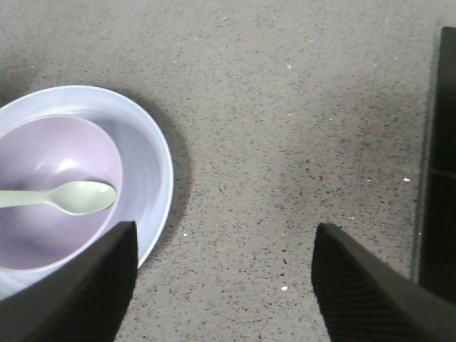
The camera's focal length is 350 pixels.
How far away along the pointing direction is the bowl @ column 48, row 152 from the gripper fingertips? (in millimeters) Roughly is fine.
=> 231 mm
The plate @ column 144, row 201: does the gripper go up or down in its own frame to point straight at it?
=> down
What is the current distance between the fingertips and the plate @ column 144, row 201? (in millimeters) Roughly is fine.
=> 229 mm
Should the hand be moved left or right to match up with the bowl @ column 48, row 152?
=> left
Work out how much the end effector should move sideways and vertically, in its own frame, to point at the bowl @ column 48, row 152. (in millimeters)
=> 176 mm to the left and 49 mm down
